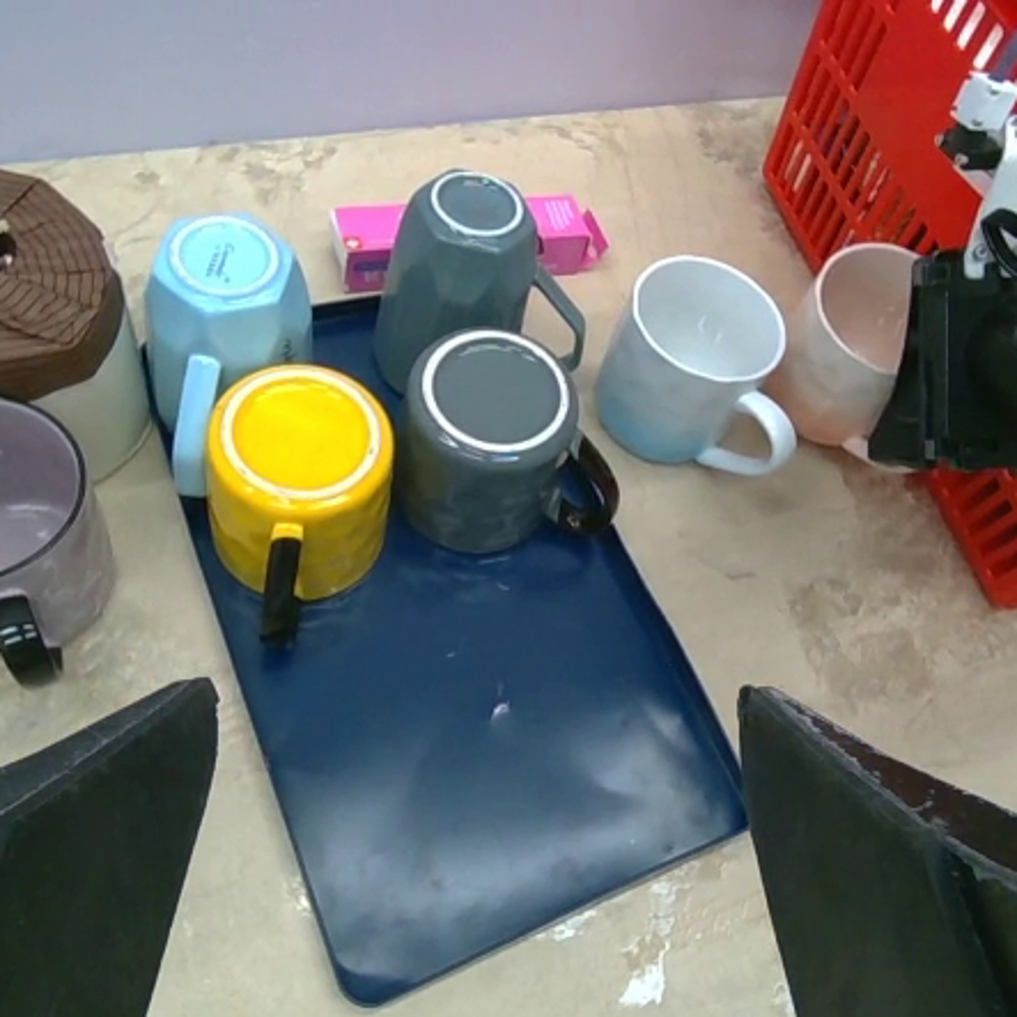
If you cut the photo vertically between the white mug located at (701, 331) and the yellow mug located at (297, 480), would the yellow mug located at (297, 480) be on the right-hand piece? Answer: No.
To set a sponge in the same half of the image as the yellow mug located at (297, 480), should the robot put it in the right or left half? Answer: Left.
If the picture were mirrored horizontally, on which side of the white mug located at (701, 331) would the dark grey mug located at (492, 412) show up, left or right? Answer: Right.
